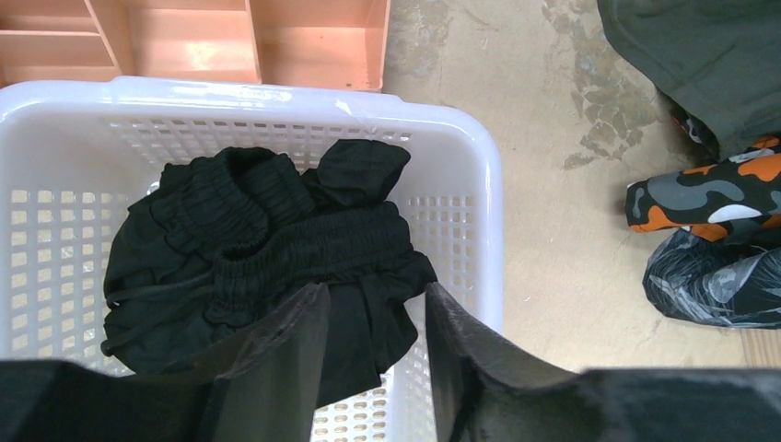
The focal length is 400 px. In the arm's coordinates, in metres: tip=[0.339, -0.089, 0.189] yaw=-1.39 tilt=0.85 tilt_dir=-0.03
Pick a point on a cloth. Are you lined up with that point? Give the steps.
Cloth: at (701, 45)
Where the gripper would land if it went straight down: (346, 265)
Offset right in the picture ≈ 0.303 m
Offset up in the picture ≈ 0.178 m
Picture right, in the arm's axes = (cos(yaw), sin(yaw)) = (cos(-1.39), sin(-1.39)) = (0.180, -0.984)
Picture up, in the arm's axes = (-sin(yaw), cos(yaw)) = (0.984, 0.180)
Move = offset right × picture right + offset up × picture up = 0.303 × (0.180, -0.984) + 0.178 × (0.984, 0.180) = (0.230, -0.266) m
New position = tip + move = (0.339, -0.089) + (0.230, -0.266) = (0.569, -0.355) m
Length of the move = √(0.230² + (-0.266)²) = 0.352 m
Lined up (within 0.02 m)? 0.352 ≥ 0.02, so no
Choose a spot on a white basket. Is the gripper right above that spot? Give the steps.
White basket: at (93, 135)
Where the gripper would land if it went straight down: (346, 265)
Offset right in the picture ≈ -0.135 m
Offset up in the picture ≈ 0.070 m
Picture right, in the arm's axes = (cos(yaw), sin(yaw)) = (cos(-1.39), sin(-1.39)) = (0.180, -0.984)
Picture up, in the arm's axes = (-sin(yaw), cos(yaw)) = (0.984, 0.180)
Move = offset right × picture right + offset up × picture up = -0.135 × (0.180, -0.984) + 0.070 × (0.984, 0.180) = (0.045, 0.145) m
New position = tip + move = (0.339, -0.089) + (0.045, 0.145) = (0.384, 0.056) m
Length of the move = √(0.045² + 0.145²) = 0.152 m
Lined up (within 0.02 m)? 0.152 ≥ 0.02, so no
